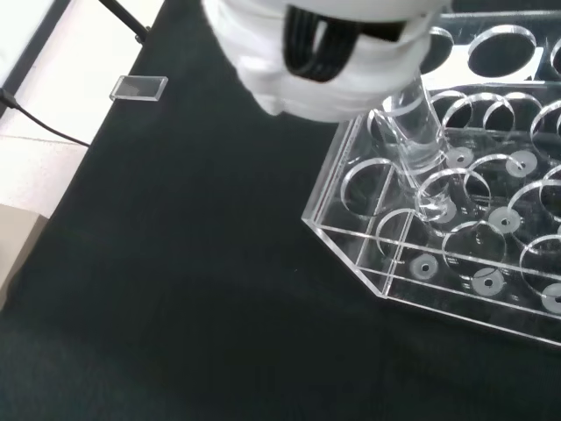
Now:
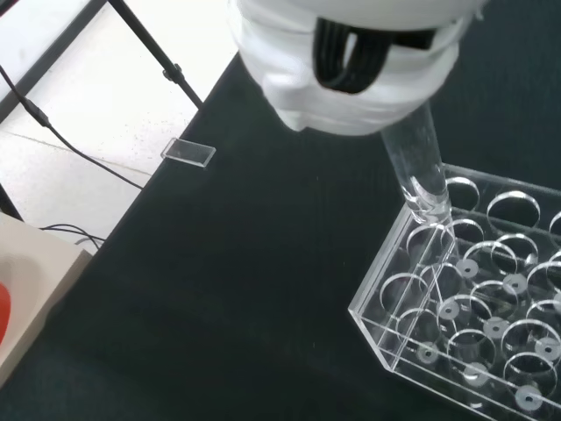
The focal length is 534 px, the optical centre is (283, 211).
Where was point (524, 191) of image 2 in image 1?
[513, 23]
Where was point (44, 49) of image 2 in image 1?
[24, 44]
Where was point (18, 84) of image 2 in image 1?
[5, 84]
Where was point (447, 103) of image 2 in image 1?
out of view
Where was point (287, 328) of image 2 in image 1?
[261, 266]
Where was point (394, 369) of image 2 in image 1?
[387, 294]
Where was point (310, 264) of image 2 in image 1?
[280, 189]
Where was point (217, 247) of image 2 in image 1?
[176, 190]
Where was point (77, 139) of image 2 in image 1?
[71, 130]
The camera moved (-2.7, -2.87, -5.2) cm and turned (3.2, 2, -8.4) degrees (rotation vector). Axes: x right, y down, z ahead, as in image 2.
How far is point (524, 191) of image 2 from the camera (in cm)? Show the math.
Match in image 1: (513, 23)
Lens distortion: small
With the camera's turn undone = (513, 23) rotated by (-3.2, -2, 8.4) degrees = (510, 91)
Disparity in y = 91 - 191 = -100 px
Pixels from centre = 91 - 211 = -120 px
Depth = (focal length * move down - pixels from centre * move ahead) / disparity = (534 * (-2.87) - (-120) * (-5.2)) / (-100) = (-1532.58 - 624) / (-100) = -2156.58 / (-100) = 21.6 cm
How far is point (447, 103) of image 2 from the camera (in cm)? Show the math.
Match in image 1: out of view, so can't triangulate
Depth by eye ≈ 35.2 cm
